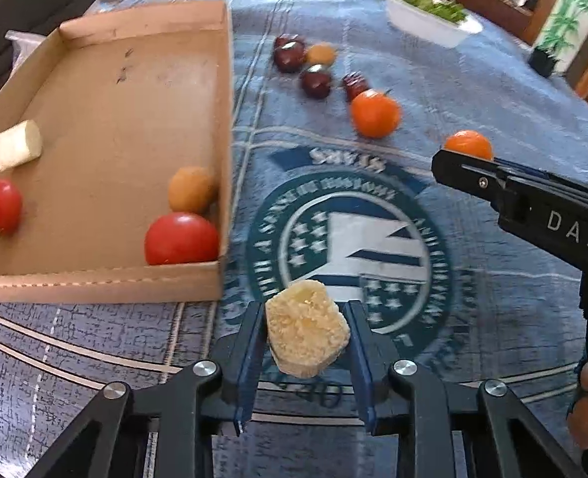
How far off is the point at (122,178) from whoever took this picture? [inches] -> about 6.3 inches
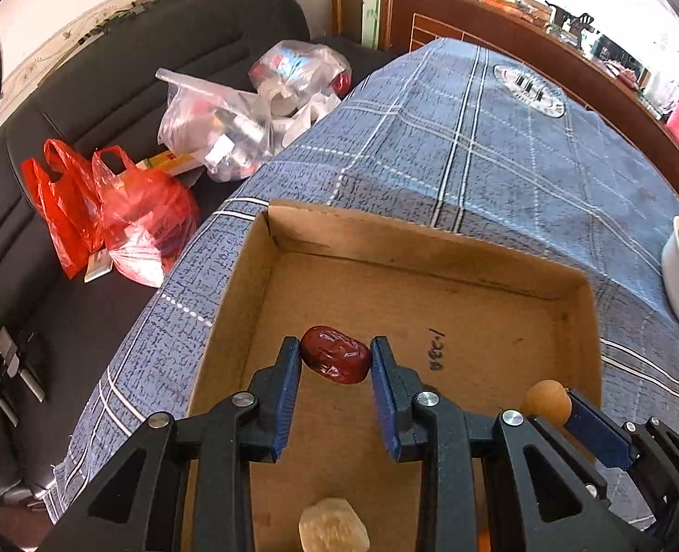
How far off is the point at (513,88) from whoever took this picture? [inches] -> about 10.8 inches
